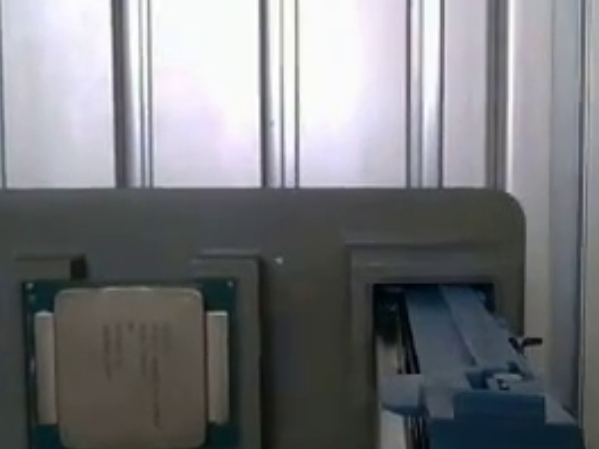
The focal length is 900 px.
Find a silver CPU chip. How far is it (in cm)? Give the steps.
Location: (125, 341)
Opposite edges: (55, 369), (205, 369)
Apparent size = 205 - 55 = 150 px
Physical size: about 3.7 cm
Distance = focal length * physical size / apparent size = 900 * 3.7 / 150 = 22.2 cm
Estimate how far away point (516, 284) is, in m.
0.24
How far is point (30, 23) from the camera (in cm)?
23.7
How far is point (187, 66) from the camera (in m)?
0.24
